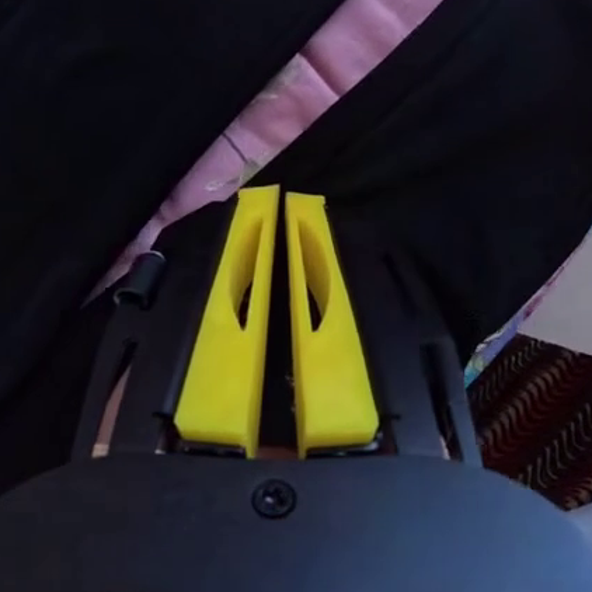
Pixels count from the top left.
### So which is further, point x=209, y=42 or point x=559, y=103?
point x=559, y=103

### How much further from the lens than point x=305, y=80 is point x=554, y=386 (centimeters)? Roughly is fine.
31 cm

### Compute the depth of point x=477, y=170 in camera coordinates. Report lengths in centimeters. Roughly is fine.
19 cm

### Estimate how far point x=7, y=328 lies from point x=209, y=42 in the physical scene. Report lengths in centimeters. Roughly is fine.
18 cm

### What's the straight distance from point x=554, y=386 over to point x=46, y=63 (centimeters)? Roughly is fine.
63 cm

